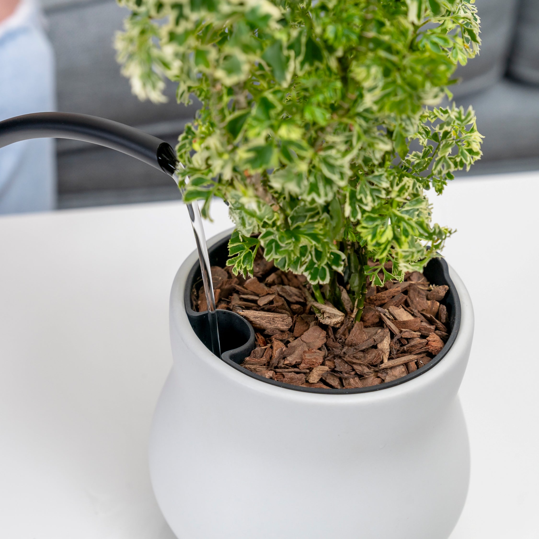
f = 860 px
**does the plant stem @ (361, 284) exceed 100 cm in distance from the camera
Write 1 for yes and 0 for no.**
0

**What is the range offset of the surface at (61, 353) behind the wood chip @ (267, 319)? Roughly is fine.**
around 16 cm

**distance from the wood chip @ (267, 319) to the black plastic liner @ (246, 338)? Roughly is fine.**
around 2 cm

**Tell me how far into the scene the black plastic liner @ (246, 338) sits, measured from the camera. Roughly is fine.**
around 48 cm

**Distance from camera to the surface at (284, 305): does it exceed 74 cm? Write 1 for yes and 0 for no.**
0

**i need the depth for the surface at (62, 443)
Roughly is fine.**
around 58 cm

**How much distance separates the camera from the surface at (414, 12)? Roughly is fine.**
around 37 cm

